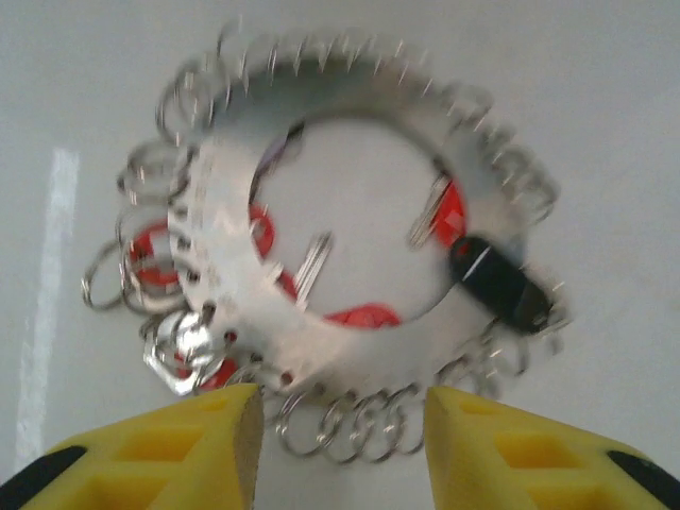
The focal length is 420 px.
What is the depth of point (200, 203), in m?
0.149
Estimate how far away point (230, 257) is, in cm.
14.4
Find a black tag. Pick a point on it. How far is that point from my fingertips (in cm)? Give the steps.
Where the fingertips would meet: pixel (343, 404), depth ≈ 9.4 cm
Black tag: pixel (499, 281), depth ≈ 15.9 cm
Forward = object depth − fingertip depth = 15.9 − 9.4 = 6.5 cm
Right of the fingertips ≈ 6.1 cm
Down from the fingertips ≈ -2.4 cm
Straight-line distance = √(forward² + right² + down²) = √(6.5² + 6.1² + (-2.4)²) = 9.2 cm
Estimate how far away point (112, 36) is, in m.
0.161
